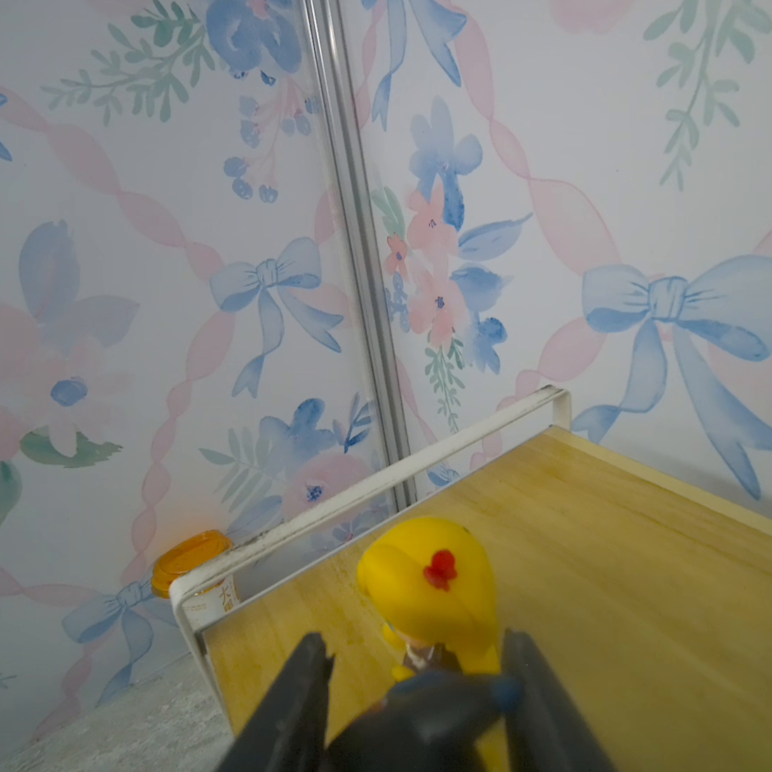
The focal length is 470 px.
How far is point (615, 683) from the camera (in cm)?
13.8
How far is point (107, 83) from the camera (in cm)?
44.8
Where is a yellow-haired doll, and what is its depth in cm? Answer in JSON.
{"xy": [425, 574], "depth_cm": 11.5}
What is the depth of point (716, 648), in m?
0.143
